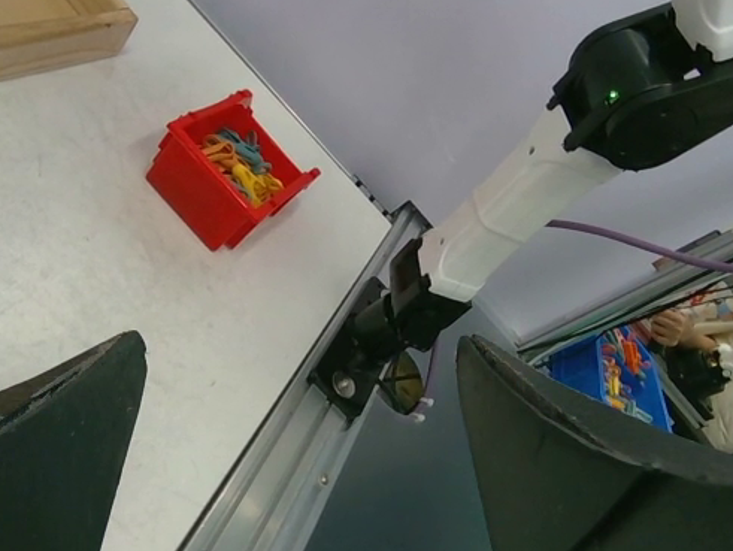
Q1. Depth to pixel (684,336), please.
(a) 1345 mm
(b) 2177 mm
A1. (a)

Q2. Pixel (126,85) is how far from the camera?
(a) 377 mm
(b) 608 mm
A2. (b)

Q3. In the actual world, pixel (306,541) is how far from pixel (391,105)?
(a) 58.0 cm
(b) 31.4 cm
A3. (a)

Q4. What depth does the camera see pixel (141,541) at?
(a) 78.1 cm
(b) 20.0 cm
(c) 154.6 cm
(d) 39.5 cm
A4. (d)

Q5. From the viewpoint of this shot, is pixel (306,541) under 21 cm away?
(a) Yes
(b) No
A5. (b)

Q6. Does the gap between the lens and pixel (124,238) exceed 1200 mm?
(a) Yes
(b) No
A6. (b)

